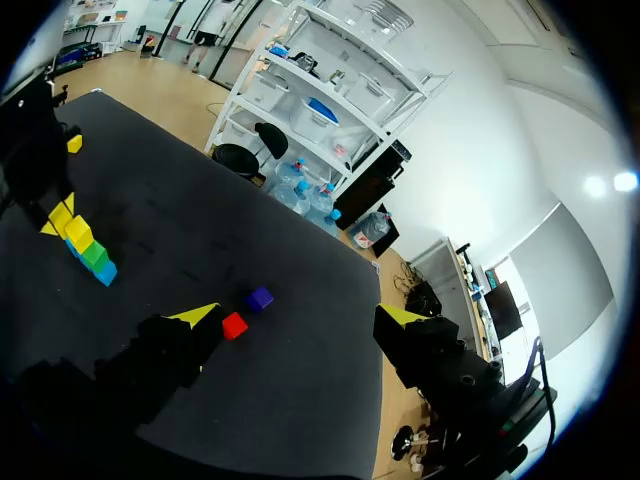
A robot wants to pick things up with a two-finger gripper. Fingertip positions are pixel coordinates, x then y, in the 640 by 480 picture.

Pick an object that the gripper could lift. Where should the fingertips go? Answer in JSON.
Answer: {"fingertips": [[245, 290], [266, 312]]}

